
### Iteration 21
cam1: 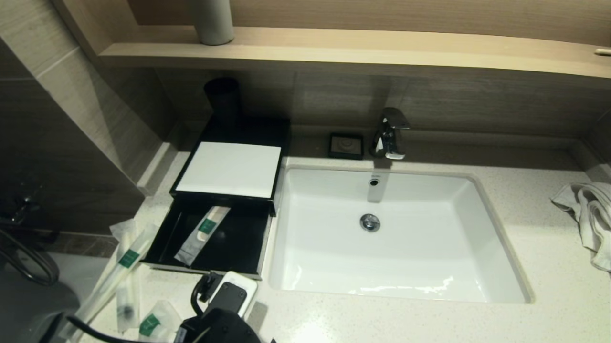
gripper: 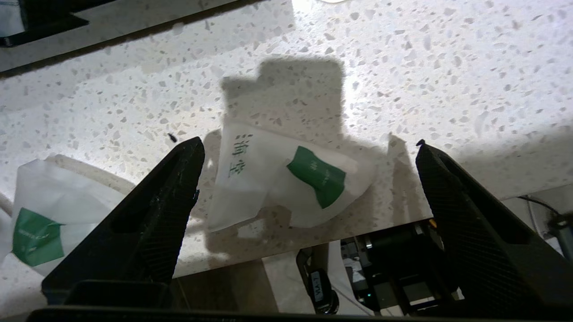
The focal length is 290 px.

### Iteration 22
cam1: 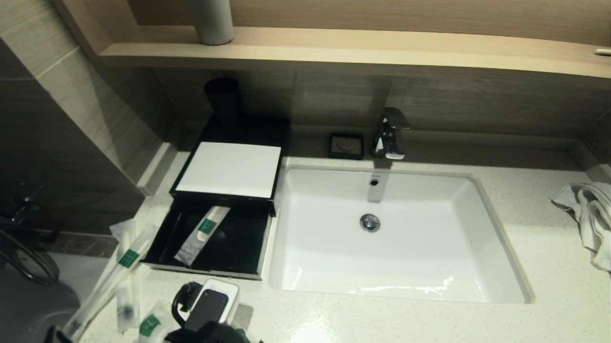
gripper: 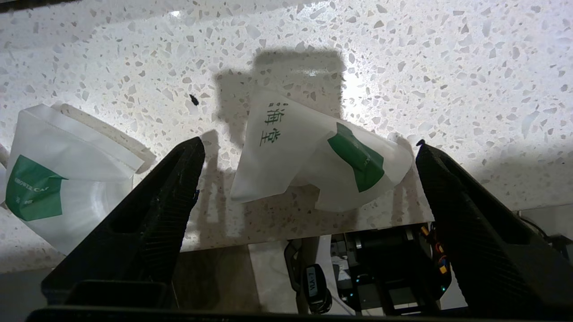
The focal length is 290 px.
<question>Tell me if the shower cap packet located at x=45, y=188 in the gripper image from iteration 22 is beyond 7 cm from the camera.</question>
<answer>yes</answer>
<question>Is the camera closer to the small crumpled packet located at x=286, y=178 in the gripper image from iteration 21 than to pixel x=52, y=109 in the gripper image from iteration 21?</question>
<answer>yes</answer>
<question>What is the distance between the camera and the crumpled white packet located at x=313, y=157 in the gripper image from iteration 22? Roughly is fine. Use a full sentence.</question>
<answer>The estimated depth of the crumpled white packet located at x=313, y=157 in the gripper image from iteration 22 from the camera is 12 cm.</answer>
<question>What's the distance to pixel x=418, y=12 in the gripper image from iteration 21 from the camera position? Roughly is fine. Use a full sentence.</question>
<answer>Along the camera's viewing axis, pixel x=418, y=12 in the gripper image from iteration 21 is 15 cm out.</answer>
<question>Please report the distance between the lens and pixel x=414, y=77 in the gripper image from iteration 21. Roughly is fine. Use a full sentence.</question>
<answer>The range from the camera to pixel x=414, y=77 in the gripper image from iteration 21 is 15 cm.</answer>
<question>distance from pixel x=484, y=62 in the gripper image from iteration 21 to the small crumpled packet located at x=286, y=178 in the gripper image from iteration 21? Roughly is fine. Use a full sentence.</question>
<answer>Taking depth into account, pixel x=484, y=62 in the gripper image from iteration 21 and the small crumpled packet located at x=286, y=178 in the gripper image from iteration 21 are 12 cm apart.</answer>
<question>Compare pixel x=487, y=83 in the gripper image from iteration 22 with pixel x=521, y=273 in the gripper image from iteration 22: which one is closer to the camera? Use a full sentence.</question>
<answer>Of pixel x=487, y=83 in the gripper image from iteration 22 and pixel x=521, y=273 in the gripper image from iteration 22, the shallower in depth is pixel x=521, y=273 in the gripper image from iteration 22.</answer>
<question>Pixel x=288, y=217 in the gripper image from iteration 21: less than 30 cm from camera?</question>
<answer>yes</answer>
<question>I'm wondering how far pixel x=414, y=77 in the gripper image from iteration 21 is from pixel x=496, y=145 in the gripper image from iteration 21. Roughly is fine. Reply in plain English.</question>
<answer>Straight-line distance, pixel x=496, y=145 in the gripper image from iteration 21 to pixel x=414, y=77 in the gripper image from iteration 21: 6 cm.</answer>
